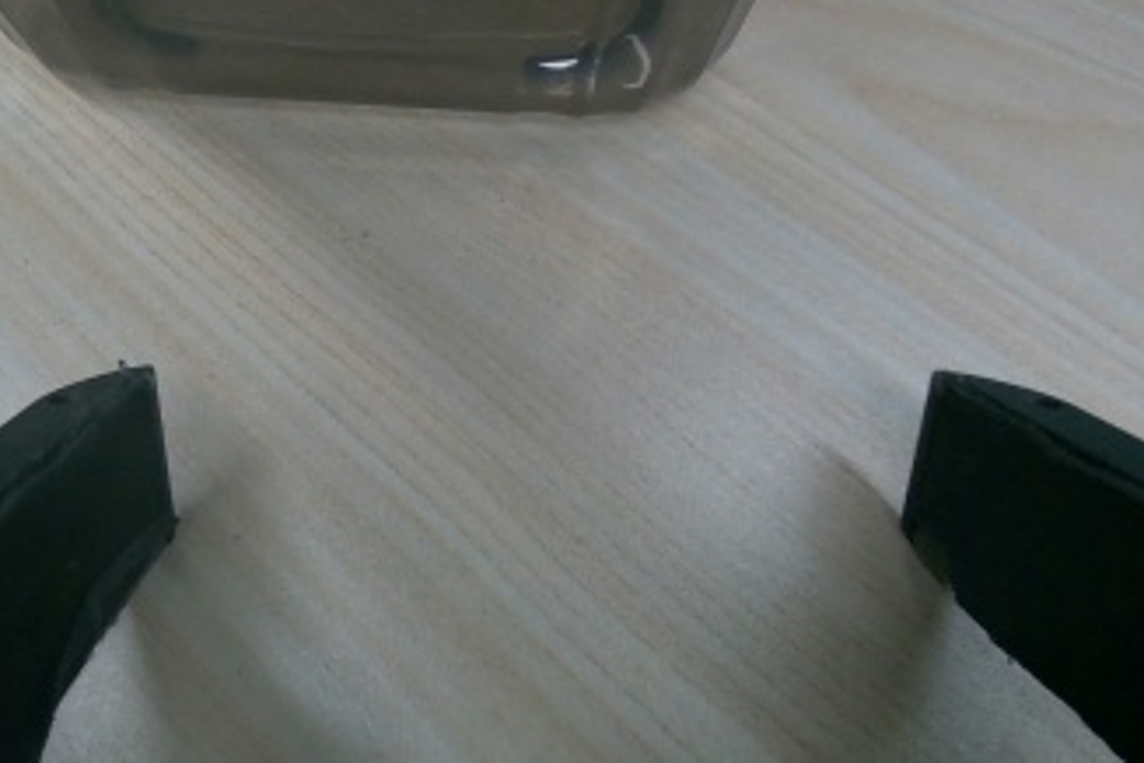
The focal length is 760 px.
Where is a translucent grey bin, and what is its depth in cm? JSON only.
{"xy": [565, 19], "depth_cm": 13.7}
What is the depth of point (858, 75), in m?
0.13
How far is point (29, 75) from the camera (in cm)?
13.4
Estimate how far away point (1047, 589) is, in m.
0.07
